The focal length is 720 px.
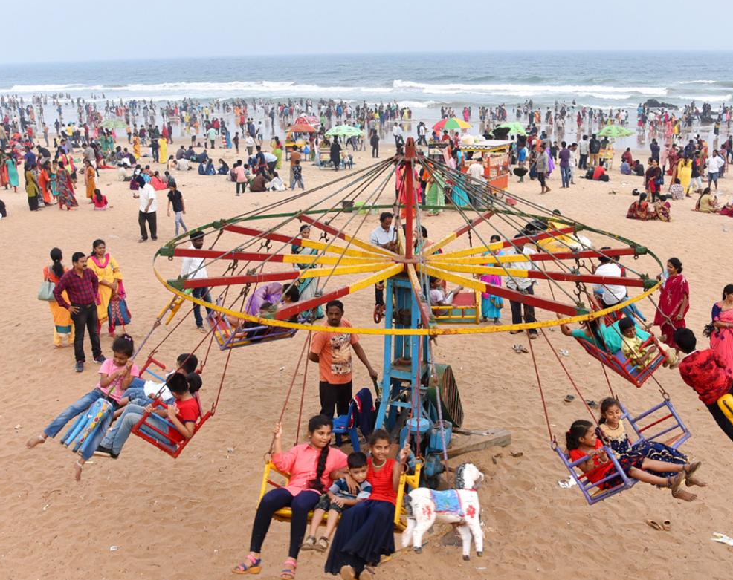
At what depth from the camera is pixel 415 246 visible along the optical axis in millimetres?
7838

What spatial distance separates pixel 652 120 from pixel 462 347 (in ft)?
115

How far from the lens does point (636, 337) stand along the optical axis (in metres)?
7.30

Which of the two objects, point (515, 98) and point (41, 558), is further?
point (515, 98)

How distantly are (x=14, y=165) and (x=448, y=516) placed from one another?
22.5 m

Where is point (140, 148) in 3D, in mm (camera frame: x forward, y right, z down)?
(33005, -10401, -6484)

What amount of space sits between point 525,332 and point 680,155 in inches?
631

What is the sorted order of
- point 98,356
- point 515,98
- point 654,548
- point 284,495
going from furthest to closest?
point 515,98, point 98,356, point 654,548, point 284,495

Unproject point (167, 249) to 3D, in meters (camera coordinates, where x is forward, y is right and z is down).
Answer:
(6.22, -1.73, -0.35)

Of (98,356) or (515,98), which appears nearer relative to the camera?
(98,356)

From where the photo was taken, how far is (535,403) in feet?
28.1

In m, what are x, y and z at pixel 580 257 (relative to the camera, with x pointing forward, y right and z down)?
(6.40, 1.90, -0.29)

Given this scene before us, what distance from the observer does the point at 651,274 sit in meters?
13.6

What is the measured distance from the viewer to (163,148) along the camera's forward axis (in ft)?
95.3

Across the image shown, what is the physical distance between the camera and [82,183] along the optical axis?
79.3ft

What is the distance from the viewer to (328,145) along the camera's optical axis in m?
28.8

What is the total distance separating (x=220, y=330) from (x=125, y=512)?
2493mm

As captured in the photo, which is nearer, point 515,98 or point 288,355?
point 288,355

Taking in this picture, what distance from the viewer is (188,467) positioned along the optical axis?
7.19m

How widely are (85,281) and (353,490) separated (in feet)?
17.9

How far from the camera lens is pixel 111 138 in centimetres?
3131

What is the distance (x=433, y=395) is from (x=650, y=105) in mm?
53622

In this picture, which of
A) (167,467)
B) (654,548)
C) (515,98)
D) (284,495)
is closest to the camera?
(284,495)
